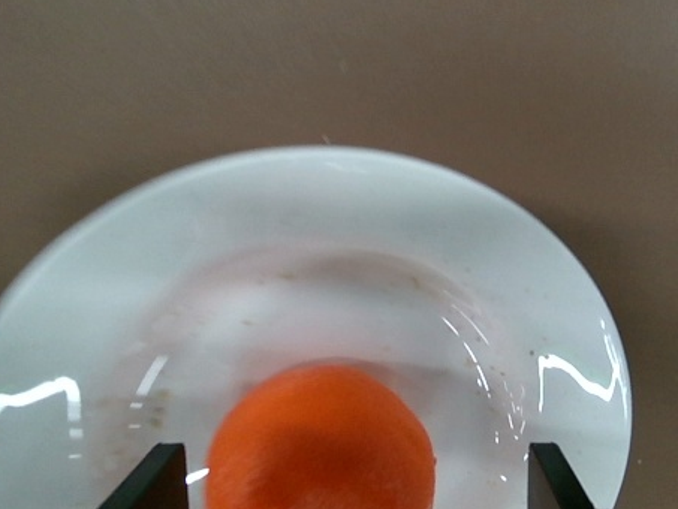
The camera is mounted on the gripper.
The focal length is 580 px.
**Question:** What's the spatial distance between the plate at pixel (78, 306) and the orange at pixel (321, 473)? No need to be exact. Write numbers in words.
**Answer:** Nine centimetres.

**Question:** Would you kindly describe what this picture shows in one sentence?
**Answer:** A round orange fruit sits on a shiny white plate with some small specks on it, on a plain brown surface, with the dark tips of a gripper at the bottom edge.

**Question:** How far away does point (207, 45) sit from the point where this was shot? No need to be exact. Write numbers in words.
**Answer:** Nineteen centimetres.

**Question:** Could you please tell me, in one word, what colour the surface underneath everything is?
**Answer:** Brown

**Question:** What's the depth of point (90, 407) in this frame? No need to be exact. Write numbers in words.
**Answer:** Twenty-two centimetres.

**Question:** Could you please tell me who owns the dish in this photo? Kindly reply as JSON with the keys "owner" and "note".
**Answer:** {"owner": null, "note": "The photo does not show who owns the dish, so I cannot tell."}

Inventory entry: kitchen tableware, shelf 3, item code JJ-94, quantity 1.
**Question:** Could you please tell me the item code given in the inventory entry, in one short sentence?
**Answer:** The item code is JJ-94.

